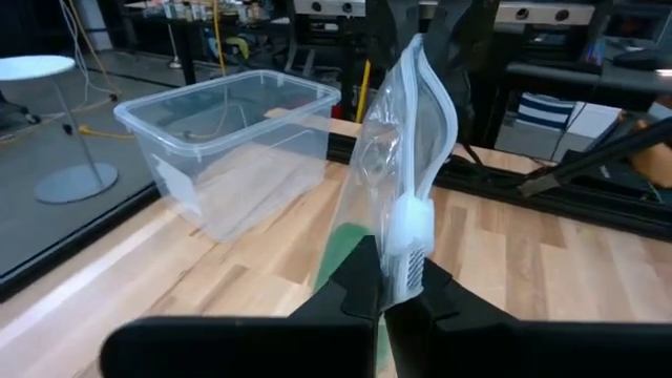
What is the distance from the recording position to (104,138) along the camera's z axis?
245.0cm

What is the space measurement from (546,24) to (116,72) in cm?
451.6

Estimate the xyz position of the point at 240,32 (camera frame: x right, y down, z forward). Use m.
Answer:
(-0.589, -0.962, 2.026)

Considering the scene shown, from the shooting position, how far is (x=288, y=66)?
9.364 feet

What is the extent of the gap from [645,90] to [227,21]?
2030 millimetres

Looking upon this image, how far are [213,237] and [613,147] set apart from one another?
1.803 feet

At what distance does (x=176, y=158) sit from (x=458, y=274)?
356 mm

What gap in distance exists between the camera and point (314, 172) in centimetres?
54.4

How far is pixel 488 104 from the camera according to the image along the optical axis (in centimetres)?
87.7

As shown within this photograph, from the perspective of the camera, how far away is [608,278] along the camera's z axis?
41.7 cm

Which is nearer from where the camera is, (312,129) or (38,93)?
(312,129)

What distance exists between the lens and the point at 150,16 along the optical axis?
2.168 meters

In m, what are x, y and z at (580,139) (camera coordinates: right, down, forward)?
(1.864, -0.411, 2.601)

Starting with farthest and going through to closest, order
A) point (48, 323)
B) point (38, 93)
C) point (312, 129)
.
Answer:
1. point (38, 93)
2. point (312, 129)
3. point (48, 323)

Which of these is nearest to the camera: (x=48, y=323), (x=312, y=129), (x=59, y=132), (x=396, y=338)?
(x=396, y=338)

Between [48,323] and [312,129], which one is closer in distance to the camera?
[48,323]

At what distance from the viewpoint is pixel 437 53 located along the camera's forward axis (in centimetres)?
15.9

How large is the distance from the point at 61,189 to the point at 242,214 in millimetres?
2020

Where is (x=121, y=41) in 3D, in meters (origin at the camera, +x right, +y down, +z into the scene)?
(-2.825, -1.955, 4.355)

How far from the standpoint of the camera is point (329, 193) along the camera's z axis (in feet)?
1.792

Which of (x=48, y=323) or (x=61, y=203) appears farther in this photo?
(x=61, y=203)

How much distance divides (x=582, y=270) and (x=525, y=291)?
3.80 inches

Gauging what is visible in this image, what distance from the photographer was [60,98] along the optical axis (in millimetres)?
1694
